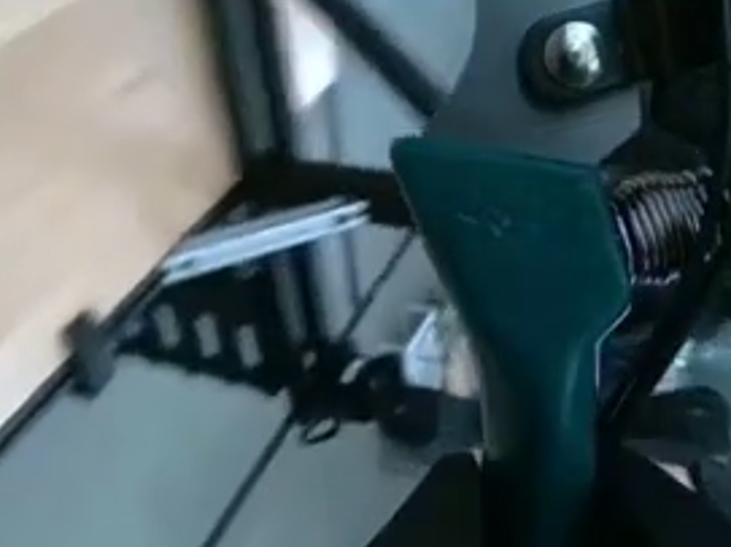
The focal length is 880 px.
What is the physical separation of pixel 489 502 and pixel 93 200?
50.4 centimetres

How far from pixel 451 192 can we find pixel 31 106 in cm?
45.8

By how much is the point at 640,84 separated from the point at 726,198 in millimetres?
19

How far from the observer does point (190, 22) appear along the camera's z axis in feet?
2.035

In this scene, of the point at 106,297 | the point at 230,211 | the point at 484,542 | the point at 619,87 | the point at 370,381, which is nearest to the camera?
the point at 484,542

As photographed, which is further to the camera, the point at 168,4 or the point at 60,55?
the point at 168,4

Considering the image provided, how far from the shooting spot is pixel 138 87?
58.3 centimetres

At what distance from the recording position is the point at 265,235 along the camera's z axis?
0.674 metres

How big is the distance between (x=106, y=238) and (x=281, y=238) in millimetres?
143

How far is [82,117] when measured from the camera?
54.0cm

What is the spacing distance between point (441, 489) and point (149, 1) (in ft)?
1.780

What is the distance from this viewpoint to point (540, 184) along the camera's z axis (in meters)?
0.090

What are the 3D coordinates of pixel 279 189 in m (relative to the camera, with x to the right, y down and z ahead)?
(-0.067, -0.066, 0.713)

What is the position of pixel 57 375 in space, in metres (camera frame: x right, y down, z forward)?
(-0.189, 0.064, 0.557)

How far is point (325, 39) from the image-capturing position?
81.7 centimetres

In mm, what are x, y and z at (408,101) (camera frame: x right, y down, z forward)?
(32, -120, 619)

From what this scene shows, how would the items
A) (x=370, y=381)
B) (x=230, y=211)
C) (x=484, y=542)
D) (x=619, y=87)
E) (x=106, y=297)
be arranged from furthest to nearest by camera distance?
(x=370, y=381) > (x=230, y=211) > (x=106, y=297) > (x=619, y=87) > (x=484, y=542)

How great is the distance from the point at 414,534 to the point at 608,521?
0.021m

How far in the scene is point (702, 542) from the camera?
0.242ft

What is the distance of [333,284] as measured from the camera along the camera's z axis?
0.879 meters

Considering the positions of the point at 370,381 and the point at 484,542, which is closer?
the point at 484,542

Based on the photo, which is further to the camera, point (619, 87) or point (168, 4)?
point (168, 4)

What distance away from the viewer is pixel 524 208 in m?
0.090
